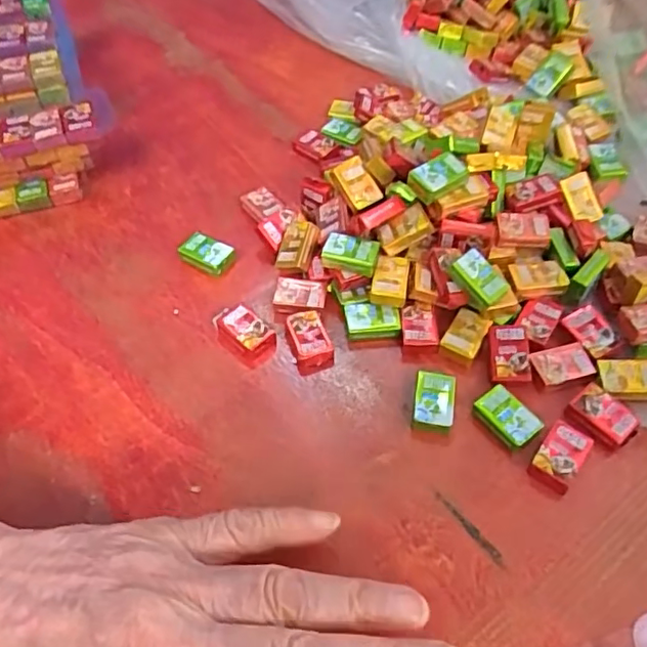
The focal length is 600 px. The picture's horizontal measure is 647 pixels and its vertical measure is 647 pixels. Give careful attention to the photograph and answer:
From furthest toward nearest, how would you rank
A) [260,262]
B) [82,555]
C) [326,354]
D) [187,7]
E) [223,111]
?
[187,7] > [223,111] > [260,262] > [326,354] > [82,555]

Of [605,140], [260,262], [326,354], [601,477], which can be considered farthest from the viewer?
[605,140]

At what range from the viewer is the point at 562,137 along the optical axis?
32.7 centimetres

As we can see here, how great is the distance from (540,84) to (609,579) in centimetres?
29.4

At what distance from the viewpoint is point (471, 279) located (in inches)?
10.43

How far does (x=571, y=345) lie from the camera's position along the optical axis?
0.27m

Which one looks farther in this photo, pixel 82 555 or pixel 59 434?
pixel 59 434

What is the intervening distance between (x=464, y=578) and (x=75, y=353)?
19.5cm

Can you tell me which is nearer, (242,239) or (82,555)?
(82,555)

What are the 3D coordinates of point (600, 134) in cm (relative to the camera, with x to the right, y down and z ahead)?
(16.5, -11.3, 35.8)

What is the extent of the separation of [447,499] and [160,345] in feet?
0.48

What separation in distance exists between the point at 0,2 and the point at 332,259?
30.5 cm

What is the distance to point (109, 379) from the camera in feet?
0.90

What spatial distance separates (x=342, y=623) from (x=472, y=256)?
0.534 ft

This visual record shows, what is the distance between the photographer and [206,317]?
291mm

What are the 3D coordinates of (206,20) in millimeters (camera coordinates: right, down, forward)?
(-91, -236, 469)

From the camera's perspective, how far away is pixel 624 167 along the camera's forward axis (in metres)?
0.34

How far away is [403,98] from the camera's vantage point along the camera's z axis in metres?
0.38

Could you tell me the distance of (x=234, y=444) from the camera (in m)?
0.25

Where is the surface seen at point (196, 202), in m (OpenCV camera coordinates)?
(-0.074, -0.070, 0.348)

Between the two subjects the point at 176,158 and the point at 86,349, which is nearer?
the point at 86,349

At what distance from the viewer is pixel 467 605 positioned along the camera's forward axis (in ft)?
0.70

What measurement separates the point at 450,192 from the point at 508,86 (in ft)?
0.51
